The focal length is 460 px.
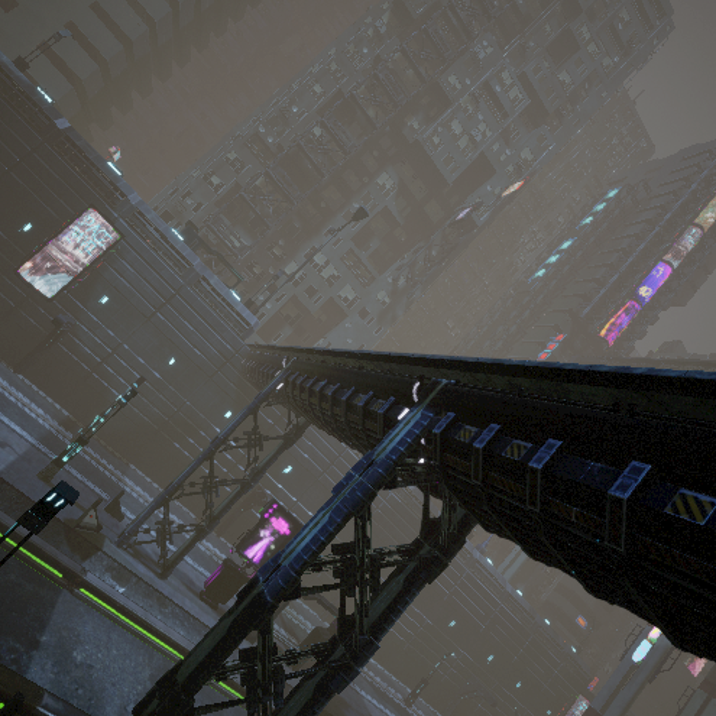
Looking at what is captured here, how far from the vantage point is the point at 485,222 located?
59772 mm

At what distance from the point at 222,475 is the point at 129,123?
61.4 metres

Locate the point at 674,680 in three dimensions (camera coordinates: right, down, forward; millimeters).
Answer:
(51263, 52456, 73789)

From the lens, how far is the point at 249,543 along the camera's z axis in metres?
23.2

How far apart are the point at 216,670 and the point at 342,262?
47.3m

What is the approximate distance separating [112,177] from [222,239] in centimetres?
1395

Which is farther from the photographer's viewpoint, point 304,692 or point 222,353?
point 222,353

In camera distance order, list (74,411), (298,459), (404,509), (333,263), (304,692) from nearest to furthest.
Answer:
(304,692) → (74,411) → (298,459) → (404,509) → (333,263)

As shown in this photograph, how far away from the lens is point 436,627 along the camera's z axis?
4272 centimetres

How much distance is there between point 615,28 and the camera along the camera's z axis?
217 feet

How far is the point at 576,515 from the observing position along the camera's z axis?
242 inches

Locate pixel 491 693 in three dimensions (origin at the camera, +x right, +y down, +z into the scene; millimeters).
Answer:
(12581, 31883, 42248)

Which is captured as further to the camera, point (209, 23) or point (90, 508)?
point (209, 23)

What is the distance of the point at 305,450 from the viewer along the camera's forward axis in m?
37.1

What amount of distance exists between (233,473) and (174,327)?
1188cm

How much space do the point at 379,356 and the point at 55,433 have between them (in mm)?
22354

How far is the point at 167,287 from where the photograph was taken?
32772 millimetres

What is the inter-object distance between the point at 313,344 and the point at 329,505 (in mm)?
45189

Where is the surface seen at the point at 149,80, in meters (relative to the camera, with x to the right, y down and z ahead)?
(-23.22, -30.60, 52.75)

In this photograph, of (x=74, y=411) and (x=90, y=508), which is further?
(x=74, y=411)

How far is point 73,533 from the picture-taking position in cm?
1821

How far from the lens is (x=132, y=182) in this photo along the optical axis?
7331 centimetres

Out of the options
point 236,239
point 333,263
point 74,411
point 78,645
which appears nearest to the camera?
point 78,645
